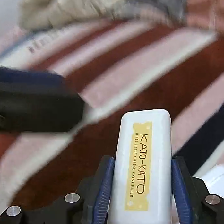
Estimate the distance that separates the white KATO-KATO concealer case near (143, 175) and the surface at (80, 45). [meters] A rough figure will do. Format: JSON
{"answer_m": 0.39}

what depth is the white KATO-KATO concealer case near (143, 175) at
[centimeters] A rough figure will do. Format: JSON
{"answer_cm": 11}

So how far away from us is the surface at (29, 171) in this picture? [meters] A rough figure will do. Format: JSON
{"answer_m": 0.24}

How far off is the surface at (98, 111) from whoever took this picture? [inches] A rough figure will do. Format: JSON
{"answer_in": 11}

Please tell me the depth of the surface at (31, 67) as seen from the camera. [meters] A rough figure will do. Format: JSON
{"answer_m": 0.43}

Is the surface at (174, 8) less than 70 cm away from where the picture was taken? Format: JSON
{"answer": true}

